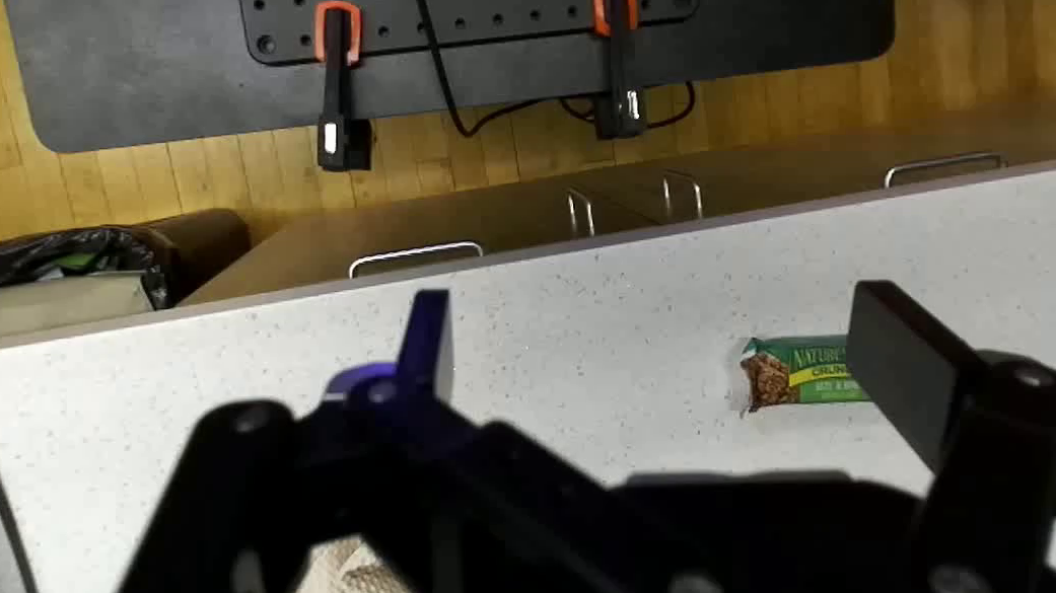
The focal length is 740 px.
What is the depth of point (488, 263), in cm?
47.0
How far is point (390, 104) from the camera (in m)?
0.503
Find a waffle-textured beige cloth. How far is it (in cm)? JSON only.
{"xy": [349, 578], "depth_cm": 40.8}
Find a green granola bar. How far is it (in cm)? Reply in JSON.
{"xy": [795, 368], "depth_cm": 49.5}
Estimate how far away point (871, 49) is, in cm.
53.7
